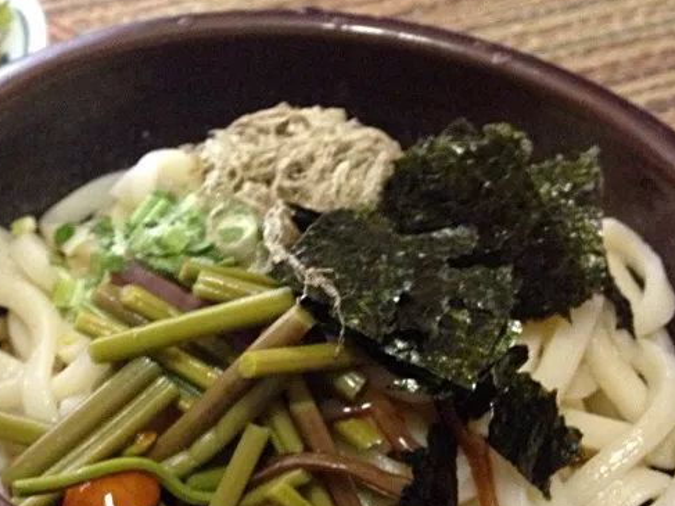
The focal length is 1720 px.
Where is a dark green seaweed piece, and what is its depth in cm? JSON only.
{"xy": [408, 294], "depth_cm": 33.5}
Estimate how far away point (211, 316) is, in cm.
34.5
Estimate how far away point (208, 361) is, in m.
0.353
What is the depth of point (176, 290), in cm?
35.9
